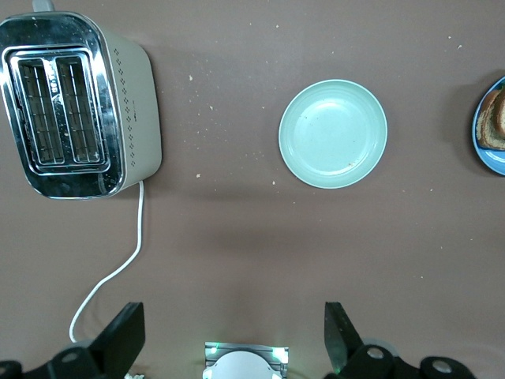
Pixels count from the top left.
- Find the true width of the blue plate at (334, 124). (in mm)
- 199mm.
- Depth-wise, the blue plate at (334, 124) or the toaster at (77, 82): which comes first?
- The toaster.
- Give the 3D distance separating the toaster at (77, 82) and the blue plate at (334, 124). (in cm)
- 42.4cm.
